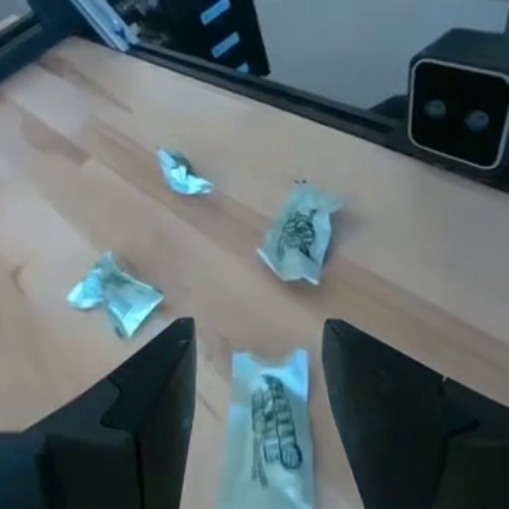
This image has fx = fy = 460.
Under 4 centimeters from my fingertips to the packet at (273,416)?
no

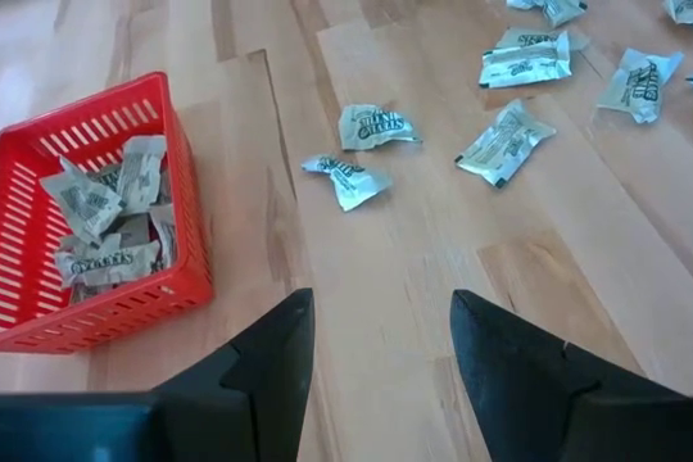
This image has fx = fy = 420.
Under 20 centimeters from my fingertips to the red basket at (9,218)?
no

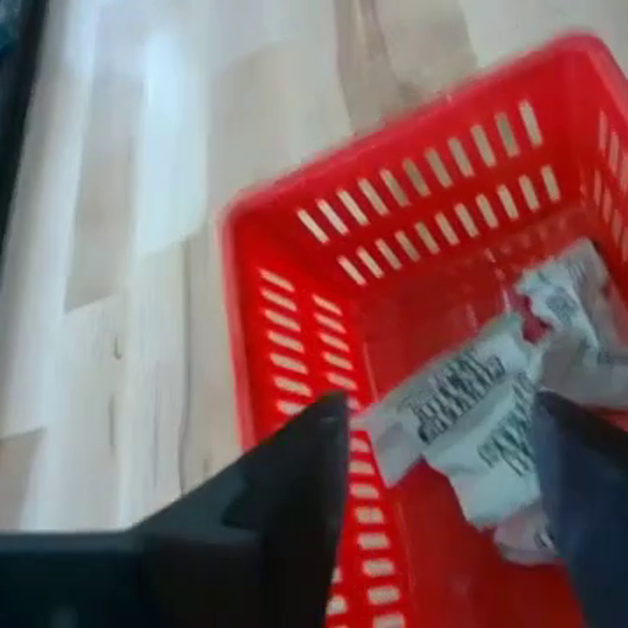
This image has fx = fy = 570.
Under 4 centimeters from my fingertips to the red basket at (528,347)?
no

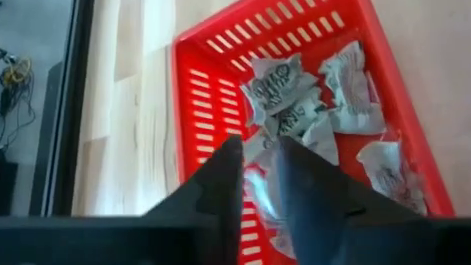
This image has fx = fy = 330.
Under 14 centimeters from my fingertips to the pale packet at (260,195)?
yes

